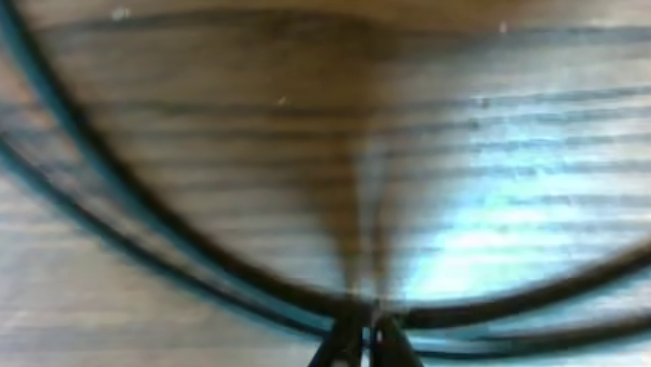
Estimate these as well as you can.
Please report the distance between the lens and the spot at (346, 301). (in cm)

approximately 10.5 centimetres

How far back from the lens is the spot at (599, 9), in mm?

approximately 63 millimetres

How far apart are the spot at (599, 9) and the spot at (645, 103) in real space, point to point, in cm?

approximately 1.7 centimetres

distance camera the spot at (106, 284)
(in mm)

approximately 112 millimetres

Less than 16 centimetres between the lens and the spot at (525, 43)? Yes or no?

yes

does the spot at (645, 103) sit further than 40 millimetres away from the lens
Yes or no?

yes

